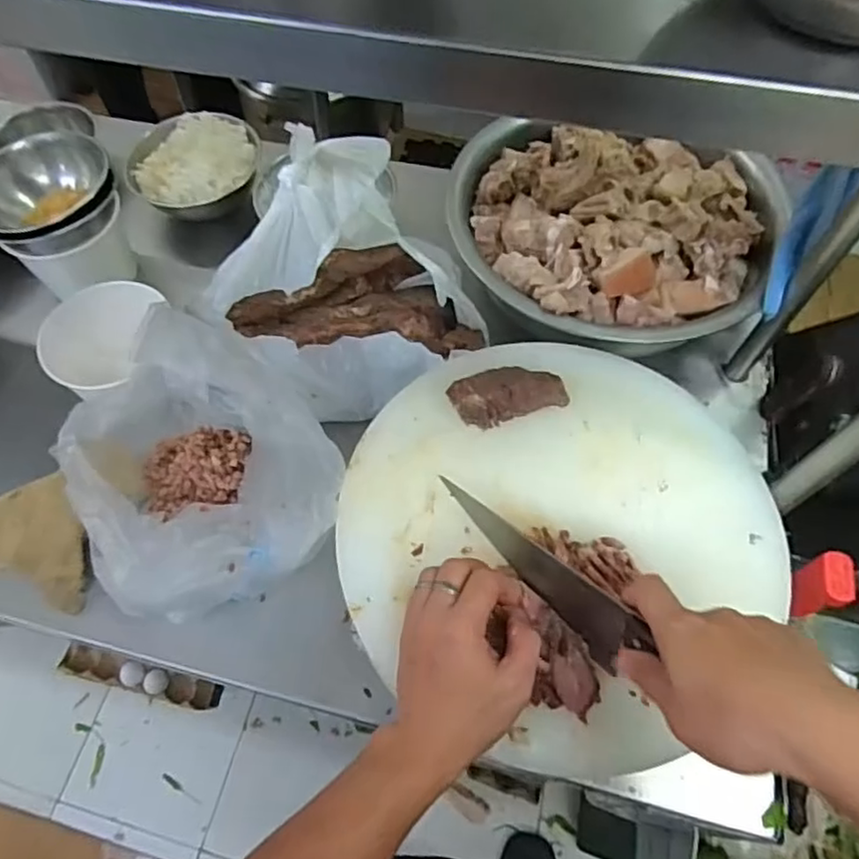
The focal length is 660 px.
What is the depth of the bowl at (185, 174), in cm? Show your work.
Opposite edges: (127, 168), (258, 168)
Real span ~ 17.2 cm
Span in pixels = 258 - 127 = 131 px
Depth = focal length * real span / span in pixels = 660 * 17.2 / 131 = 86.7 cm
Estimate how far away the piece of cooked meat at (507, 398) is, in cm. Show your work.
Opposite edges: (455, 410), (560, 378)
Real span ~ 9.9 cm
Span in pixels = sqrt((560 - 455)**2 + (410 - 378)**2) = 110 px
Depth = focal length * real span / span in pixels = 660 * 9.9 / 110 = 59.4 cm
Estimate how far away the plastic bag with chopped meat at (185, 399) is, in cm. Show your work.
Opposite edges: (88, 397), (278, 581)
Real span ~ 23.9 cm
Span in pixels = sqrt((278 - 88)**2 + (581 - 397)**2) = 264 px
Depth = focal length * real span / span in pixels = 660 * 23.9 / 264 = 59.7 cm
